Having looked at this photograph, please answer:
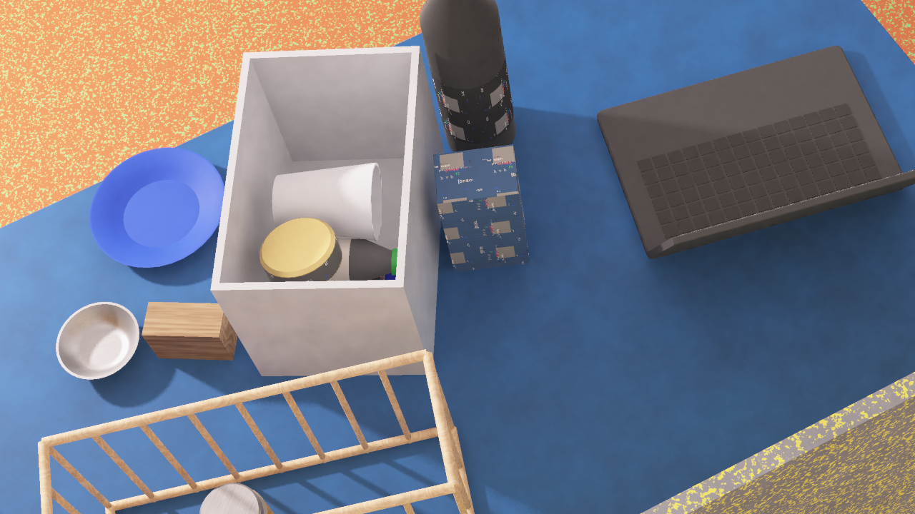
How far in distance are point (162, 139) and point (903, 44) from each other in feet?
4.93

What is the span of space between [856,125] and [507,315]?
478 millimetres

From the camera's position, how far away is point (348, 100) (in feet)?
5.44

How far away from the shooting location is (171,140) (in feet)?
9.56

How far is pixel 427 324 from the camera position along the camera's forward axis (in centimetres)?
159.5

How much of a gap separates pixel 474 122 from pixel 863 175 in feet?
1.51

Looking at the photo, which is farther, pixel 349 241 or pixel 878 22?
pixel 878 22

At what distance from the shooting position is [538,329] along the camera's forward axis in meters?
1.64

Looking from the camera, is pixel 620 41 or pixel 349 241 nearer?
pixel 349 241

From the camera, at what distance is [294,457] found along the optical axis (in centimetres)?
159.5

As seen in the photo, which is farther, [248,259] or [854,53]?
[854,53]

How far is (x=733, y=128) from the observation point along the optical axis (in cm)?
171.8

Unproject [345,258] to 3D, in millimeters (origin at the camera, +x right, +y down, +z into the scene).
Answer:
(-123, 1, 1570)

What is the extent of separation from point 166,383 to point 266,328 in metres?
0.20

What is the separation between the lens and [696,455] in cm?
154.2

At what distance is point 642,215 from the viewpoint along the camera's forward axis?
1677 millimetres

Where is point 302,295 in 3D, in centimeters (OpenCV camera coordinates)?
(-15.9, 4.0, 145.9)
